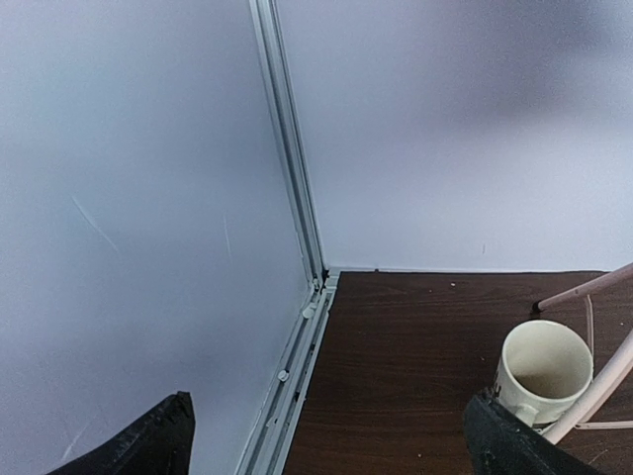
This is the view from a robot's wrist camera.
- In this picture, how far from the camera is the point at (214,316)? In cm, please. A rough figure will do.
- 34 cm
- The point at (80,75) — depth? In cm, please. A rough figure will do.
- 17 cm
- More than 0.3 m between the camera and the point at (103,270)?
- no
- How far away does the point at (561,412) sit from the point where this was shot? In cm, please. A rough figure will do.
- 21 cm
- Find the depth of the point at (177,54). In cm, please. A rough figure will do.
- 26 cm
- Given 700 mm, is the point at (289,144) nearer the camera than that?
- yes
